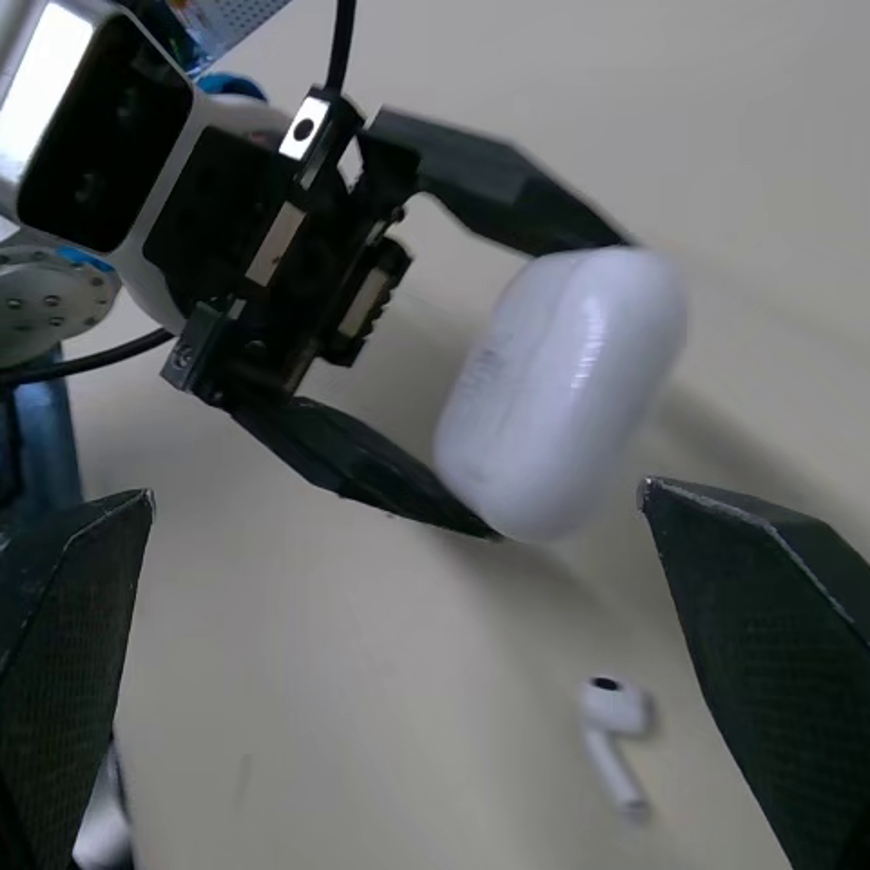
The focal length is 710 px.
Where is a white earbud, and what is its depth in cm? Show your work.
Position in the image: (615, 707)
Endpoints: (617, 680), (617, 807)
Span in the image = 807 - 680 = 127 px
Real span ≈ 2.8 cm
Distance = focal length * real span / span in the image = 710 * 2.8 / 127 = 15.7 cm
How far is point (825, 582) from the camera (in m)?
0.065
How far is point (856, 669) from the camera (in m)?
0.060
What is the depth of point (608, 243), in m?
0.133
